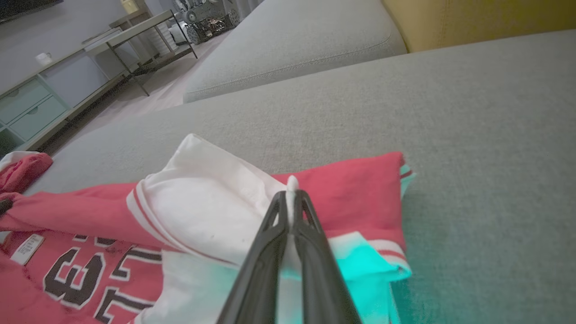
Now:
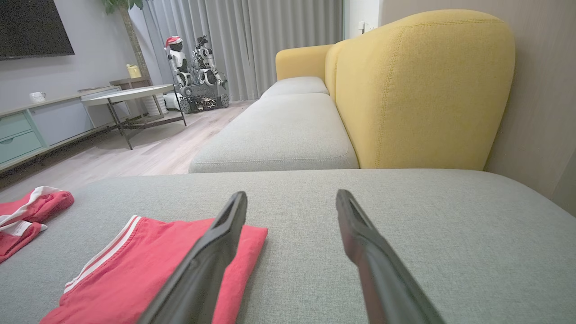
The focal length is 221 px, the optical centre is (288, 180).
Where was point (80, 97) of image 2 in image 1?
[83, 49]
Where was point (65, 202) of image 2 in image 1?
[40, 165]
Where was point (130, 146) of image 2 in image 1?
[146, 93]
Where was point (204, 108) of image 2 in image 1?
[213, 33]
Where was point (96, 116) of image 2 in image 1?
[106, 66]
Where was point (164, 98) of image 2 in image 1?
[170, 31]
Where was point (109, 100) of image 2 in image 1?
[108, 43]
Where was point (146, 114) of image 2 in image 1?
[158, 55]
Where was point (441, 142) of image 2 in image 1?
out of view
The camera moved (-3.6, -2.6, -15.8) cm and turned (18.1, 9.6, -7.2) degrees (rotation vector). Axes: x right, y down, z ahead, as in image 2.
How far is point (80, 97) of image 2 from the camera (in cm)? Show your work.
Match in image 1: (83, 49)
Lens distortion: too large to triangulate
Depth by eye ≈ 205.1 cm
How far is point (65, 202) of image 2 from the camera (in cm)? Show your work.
Match in image 1: (40, 165)
Lens distortion: too large to triangulate
Depth by eye ≈ 46.1 cm
